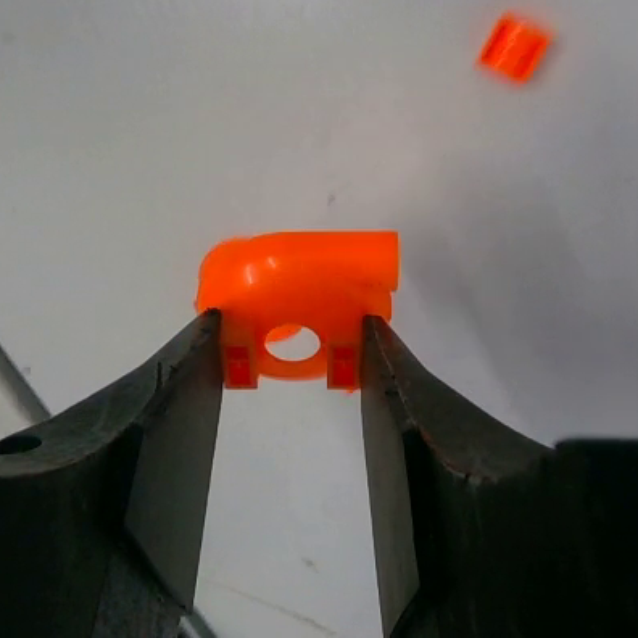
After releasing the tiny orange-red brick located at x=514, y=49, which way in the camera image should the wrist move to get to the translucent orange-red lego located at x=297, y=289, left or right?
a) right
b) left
b) left
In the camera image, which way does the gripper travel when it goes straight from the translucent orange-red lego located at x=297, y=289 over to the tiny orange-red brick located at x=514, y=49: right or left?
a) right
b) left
a) right
